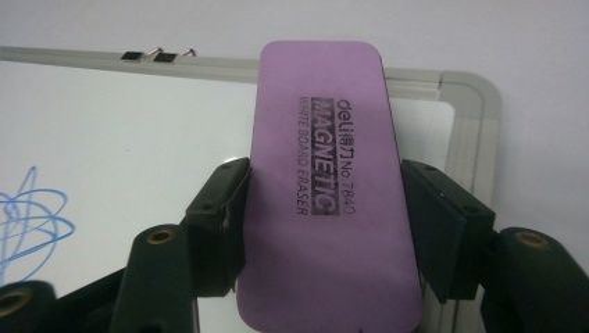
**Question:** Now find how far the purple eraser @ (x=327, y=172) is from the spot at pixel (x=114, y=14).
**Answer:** 12.2 inches

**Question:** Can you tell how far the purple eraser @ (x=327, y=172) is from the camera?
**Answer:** 3.7 inches

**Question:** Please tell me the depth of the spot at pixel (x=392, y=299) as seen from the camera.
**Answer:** 3.1 inches

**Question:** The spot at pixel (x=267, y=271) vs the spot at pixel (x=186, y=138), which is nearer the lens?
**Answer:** the spot at pixel (x=267, y=271)

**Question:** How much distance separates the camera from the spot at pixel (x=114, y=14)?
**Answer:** 11.5 inches

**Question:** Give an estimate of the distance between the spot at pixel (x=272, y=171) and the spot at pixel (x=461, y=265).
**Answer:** 2.2 inches

